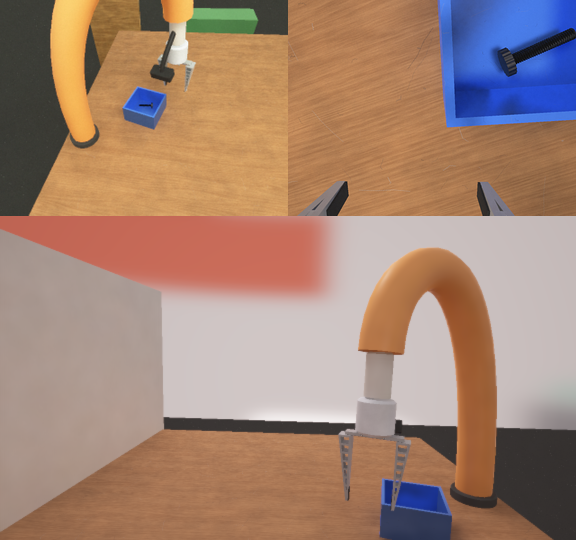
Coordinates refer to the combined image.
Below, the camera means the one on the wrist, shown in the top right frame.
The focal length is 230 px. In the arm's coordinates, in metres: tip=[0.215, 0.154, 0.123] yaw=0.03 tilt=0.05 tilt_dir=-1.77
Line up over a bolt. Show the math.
Bolt: at (532, 51)
Where the gripper would land: (420, 133)
Offset right in the image ≈ 0.075 m
Offset up in the image ≈ 0.066 m
Image right, in the arm's axes = (cos(yaw), sin(yaw)) = (cos(0.03), sin(0.03)) = (1.000, 0.030)
Image up, in the arm's axes = (-sin(yaw), cos(yaw)) = (-0.030, 1.000)
Move = offset right × image right + offset up × image up = 0.075 × (1.000, 0.030) + 0.066 × (-0.030, 1.000) = (0.073, 0.068) m
Goal = tip + move = (0.215, 0.154) + (0.073, 0.068) = (0.288, 0.222) m
Distance to move = √(0.073² + 0.068²) = 0.100 m
Already lined up (within 0.02 m)? 0.100 ≥ 0.02, so no
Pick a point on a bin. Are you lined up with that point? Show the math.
Bin: at (483, 70)
Where the gripper would land: (420, 133)
Offset right in the image ≈ 0.047 m
Offset up in the image ≈ 0.052 m
Image right, in the arm's axes = (cos(yaw), sin(yaw)) = (cos(0.03), sin(0.03)) = (1.000, 0.030)
Image up, in the arm's axes = (-sin(yaw), cos(yaw)) = (-0.030, 1.000)
Move = offset right × image right + offset up × image up = 0.047 × (1.000, 0.030) + 0.052 × (-0.030, 1.000) = (0.045, 0.053) m
Goal = tip + move = (0.215, 0.154) + (0.045, 0.053) = (0.260, 0.207) m
Distance to move = √(0.045² + 0.053²) = 0.070 m
Lined up (within 0.02 m)? 0.070 ≥ 0.02, so no
